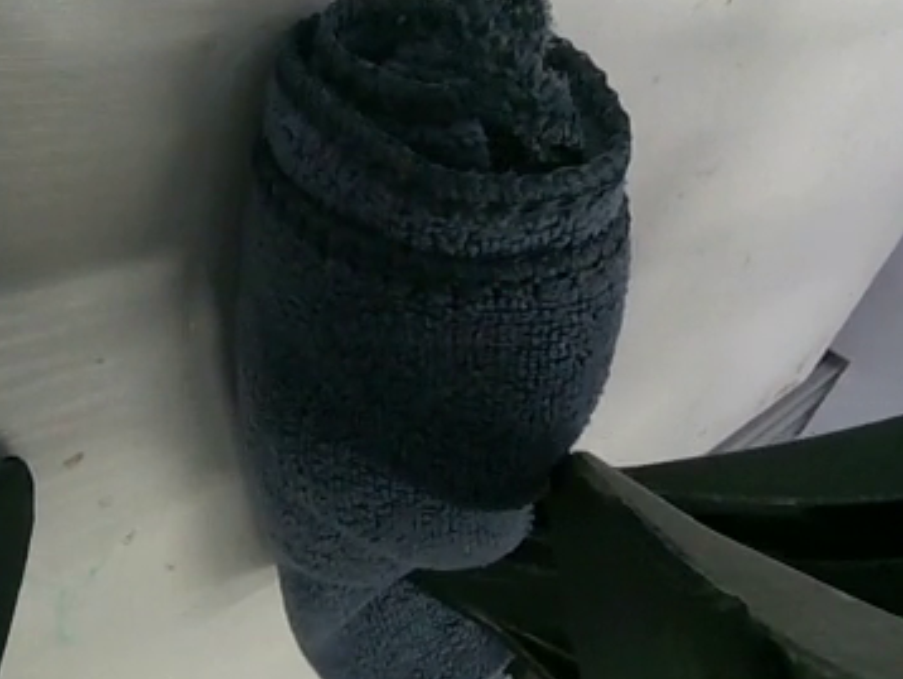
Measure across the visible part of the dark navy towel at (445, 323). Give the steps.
Actual size ≈ 5.2 cm
Endpoints: (242, 297), (614, 346)
Apparent size = √((614 - 242)² + (346 - 297)²) = 375 px
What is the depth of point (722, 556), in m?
0.10
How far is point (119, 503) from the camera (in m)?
0.17
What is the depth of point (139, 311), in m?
0.15
